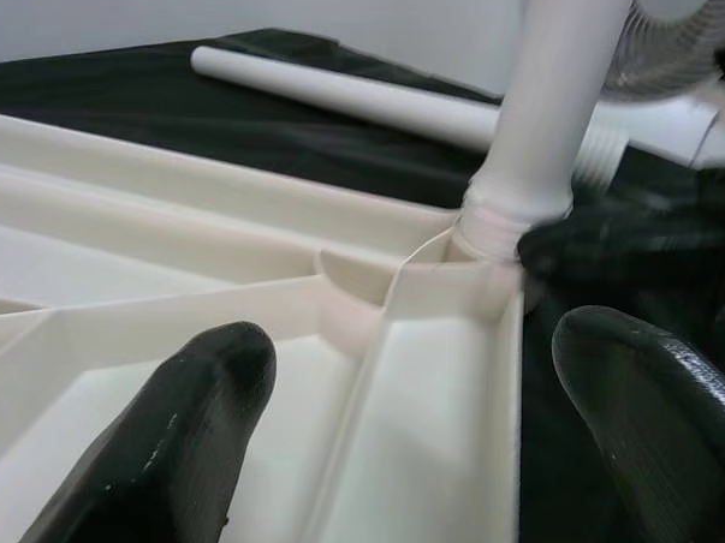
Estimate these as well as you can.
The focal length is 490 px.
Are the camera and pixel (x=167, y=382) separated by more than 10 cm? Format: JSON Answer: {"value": false}
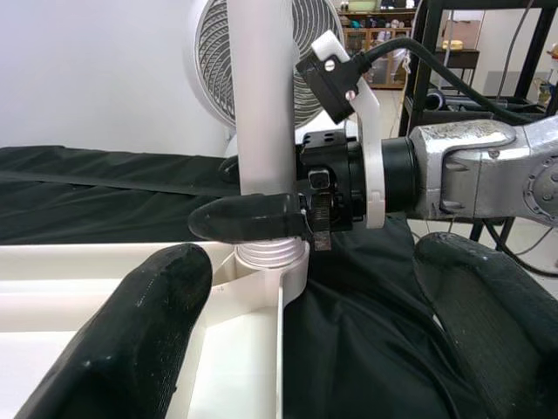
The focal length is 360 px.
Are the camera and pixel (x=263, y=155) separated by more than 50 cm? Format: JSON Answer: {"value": false}
